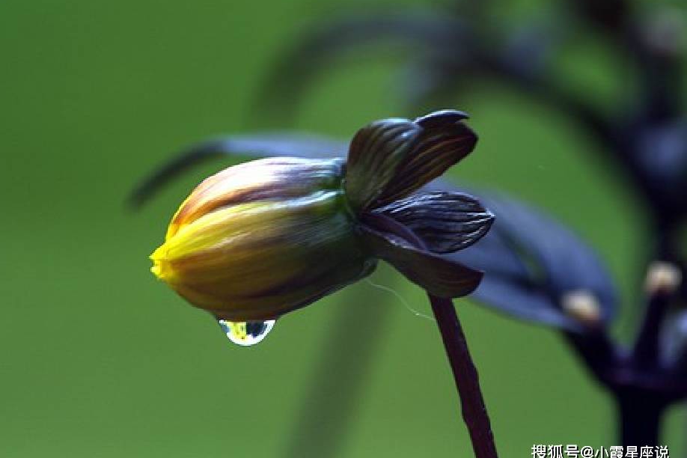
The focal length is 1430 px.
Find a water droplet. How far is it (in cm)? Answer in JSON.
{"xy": [246, 331], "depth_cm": 13.8}
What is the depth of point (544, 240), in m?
0.186
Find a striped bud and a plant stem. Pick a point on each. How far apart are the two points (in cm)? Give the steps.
Striped bud: pixel (263, 239), depth ≈ 12.9 cm
Plant stem: pixel (466, 382), depth ≈ 12.4 cm
Difference in the image plane ≈ 2.2 cm
Depth difference = 12.9 - 12.4 = 0.5 cm
Straight-line distance = √(difference in the image plane² + depth difference²) = √(2.2² + 0.5²) = 2.3 cm
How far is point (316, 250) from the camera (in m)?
0.131
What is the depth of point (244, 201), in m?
0.130
